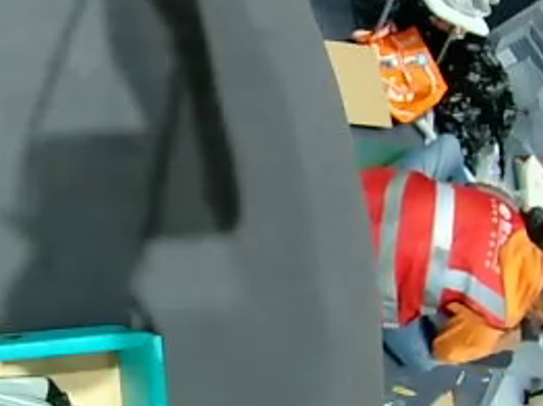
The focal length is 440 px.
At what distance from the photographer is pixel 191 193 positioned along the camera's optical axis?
1.317 feet

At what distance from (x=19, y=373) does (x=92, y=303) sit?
0.09m

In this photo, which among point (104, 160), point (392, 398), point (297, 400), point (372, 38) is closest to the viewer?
point (104, 160)

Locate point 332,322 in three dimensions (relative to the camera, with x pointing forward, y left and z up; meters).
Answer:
(0.441, -0.066, -0.117)

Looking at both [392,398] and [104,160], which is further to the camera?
[392,398]

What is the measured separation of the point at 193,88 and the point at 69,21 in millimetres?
144

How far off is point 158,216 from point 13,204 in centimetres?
12.8

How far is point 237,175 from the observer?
428 millimetres

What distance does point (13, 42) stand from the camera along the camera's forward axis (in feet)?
1.19

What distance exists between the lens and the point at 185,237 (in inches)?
15.28

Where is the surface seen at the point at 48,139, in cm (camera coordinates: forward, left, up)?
(35.4, 19.1, 6.4)

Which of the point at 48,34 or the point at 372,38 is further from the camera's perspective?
the point at 372,38

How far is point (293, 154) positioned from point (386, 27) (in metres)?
1.57

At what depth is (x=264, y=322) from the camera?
40.5cm

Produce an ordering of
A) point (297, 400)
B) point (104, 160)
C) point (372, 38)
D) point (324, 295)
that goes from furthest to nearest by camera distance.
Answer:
point (372, 38) → point (324, 295) → point (297, 400) → point (104, 160)

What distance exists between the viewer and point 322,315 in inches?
17.19

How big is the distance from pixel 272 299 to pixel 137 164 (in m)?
0.18

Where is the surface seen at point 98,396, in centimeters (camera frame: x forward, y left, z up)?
(31.3, 13.8, -15.8)

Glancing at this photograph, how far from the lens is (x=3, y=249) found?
0.31 metres

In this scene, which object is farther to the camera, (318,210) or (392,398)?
(392,398)

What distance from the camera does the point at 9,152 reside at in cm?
33.5

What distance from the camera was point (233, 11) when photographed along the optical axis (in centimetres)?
48.6

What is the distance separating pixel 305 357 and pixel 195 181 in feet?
0.66
